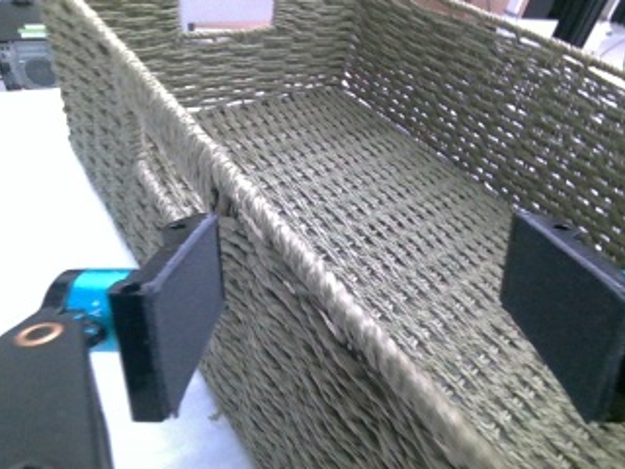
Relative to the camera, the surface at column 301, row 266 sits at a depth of 105 millimetres.
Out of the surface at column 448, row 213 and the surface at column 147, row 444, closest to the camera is the surface at column 147, row 444.
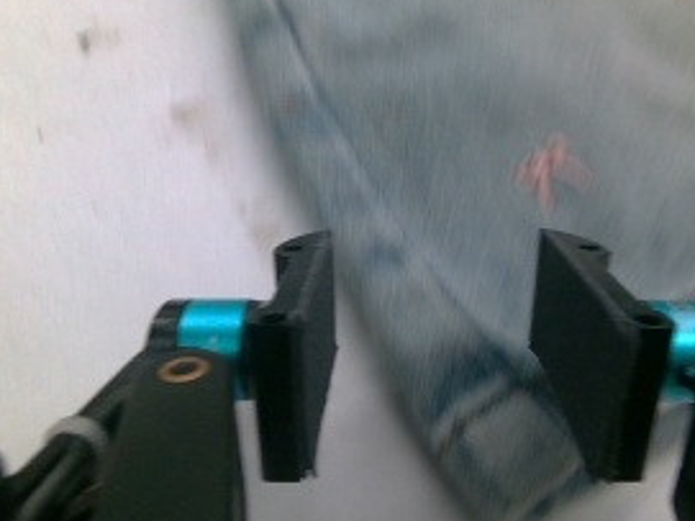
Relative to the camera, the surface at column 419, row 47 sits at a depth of 155 millimetres.
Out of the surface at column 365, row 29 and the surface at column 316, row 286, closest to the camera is the surface at column 316, row 286.
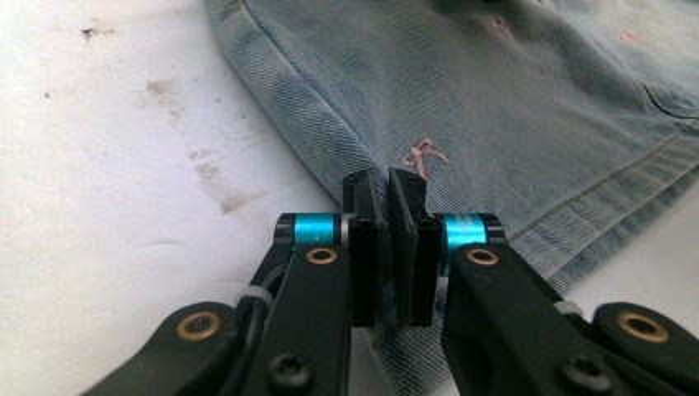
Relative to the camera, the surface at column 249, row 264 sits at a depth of 113 millimetres.
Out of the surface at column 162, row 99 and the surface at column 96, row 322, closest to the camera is the surface at column 96, row 322.
